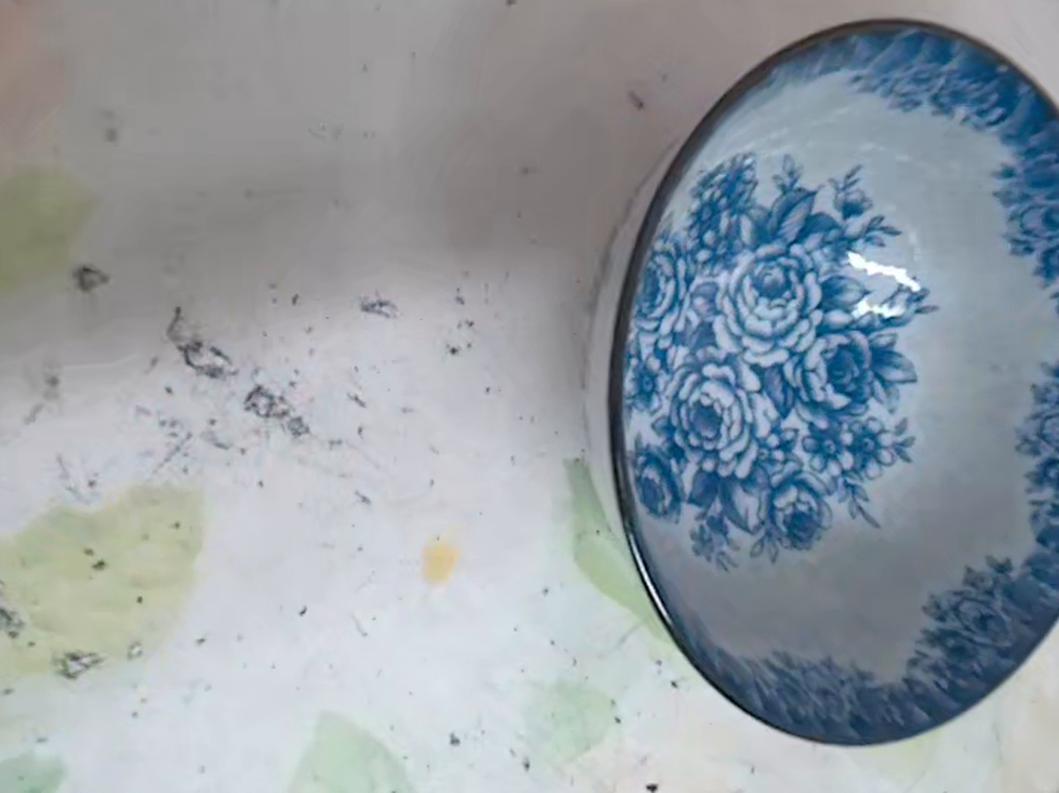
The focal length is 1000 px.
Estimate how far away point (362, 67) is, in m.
0.19
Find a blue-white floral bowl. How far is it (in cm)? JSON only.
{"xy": [859, 377], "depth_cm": 22.9}
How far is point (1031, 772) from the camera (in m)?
0.28
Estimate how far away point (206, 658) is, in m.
0.18
